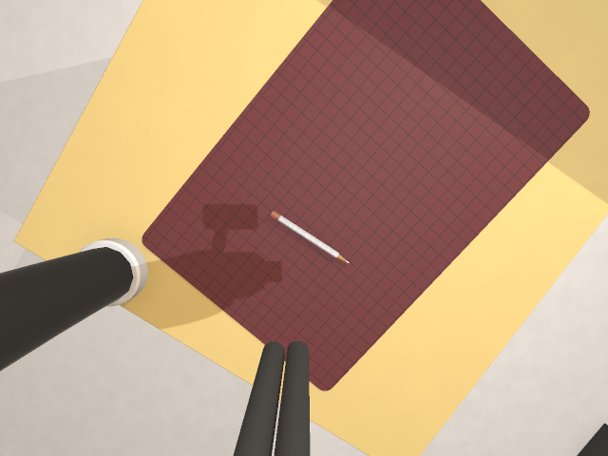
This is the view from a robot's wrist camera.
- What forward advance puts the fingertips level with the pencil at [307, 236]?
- 0.274 meters
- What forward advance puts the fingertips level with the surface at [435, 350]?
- 0.283 meters
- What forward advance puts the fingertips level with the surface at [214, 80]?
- 0.284 meters
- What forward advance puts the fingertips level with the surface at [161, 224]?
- 0.282 meters
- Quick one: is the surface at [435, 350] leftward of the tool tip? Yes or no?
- no
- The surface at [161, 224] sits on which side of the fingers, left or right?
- left
